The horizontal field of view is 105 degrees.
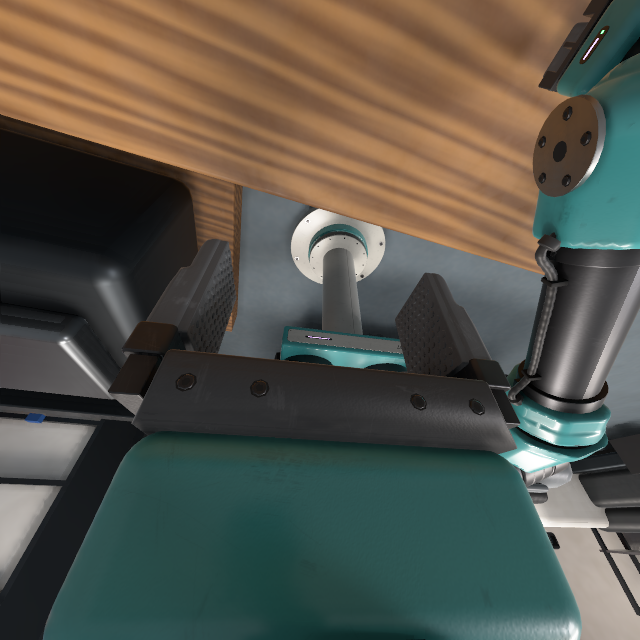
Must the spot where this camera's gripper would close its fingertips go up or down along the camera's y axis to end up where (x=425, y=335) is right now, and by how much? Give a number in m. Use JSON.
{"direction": "down", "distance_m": 0.026}

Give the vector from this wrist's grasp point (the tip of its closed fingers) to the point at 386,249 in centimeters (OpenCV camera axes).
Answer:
(39.2, -40.0, 130.7)

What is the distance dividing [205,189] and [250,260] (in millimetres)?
526

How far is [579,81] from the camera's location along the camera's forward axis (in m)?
0.18

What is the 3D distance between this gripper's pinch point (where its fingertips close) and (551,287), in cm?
17.2

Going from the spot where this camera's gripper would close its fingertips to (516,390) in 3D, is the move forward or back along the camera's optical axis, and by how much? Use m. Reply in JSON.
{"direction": "forward", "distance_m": 0.105}

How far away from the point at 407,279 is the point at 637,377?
10.298 feet

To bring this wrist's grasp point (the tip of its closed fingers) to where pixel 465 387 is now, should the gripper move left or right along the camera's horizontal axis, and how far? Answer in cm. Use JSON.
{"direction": "right", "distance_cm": 4.1}

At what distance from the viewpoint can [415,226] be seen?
0.42 m

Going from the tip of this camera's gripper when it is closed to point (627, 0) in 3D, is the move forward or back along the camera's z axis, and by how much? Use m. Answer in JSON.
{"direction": "forward", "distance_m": 0.032}

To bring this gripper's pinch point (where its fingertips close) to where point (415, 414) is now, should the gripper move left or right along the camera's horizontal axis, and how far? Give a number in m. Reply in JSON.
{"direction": "right", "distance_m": 0.023}

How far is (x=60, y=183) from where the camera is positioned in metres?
0.74

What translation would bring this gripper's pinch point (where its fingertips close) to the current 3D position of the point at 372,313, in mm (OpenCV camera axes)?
(404, -32, 1748)

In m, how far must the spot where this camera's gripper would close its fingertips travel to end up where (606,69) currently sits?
0.27

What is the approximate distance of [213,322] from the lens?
10.2 centimetres

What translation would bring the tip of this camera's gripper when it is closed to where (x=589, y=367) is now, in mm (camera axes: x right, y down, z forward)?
(212, 56, 63)

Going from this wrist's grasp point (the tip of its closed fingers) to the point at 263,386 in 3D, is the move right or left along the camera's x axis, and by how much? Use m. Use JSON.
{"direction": "left", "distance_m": 0.017}

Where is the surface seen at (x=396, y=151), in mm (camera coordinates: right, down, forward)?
(107, -235, 338)

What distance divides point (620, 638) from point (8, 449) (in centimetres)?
1002.4

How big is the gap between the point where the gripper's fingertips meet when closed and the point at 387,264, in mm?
1490
